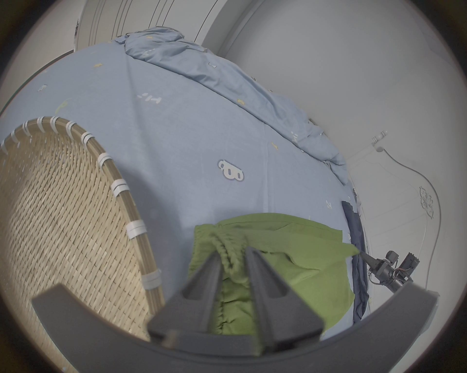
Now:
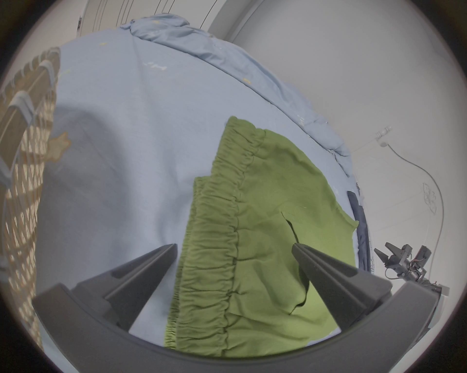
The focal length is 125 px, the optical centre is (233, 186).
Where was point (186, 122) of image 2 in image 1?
[182, 169]
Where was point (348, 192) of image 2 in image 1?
[343, 202]
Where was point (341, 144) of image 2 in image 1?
[337, 153]
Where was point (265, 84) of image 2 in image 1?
[259, 103]
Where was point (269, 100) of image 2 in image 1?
[263, 120]
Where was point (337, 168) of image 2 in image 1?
[332, 179]
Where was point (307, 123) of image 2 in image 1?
[301, 139]
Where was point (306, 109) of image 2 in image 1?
[300, 124]
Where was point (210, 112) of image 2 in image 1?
[204, 152]
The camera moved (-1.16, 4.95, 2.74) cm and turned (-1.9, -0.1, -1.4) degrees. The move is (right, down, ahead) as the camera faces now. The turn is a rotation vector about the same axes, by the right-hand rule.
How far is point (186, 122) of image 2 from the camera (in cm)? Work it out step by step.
In image 1: (182, 169)
Lens distortion: too large to triangulate
Depth ≈ 14.1 cm
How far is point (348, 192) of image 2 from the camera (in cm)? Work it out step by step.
In image 1: (343, 202)
Lens distortion: too large to triangulate
Depth ≈ 47.5 cm
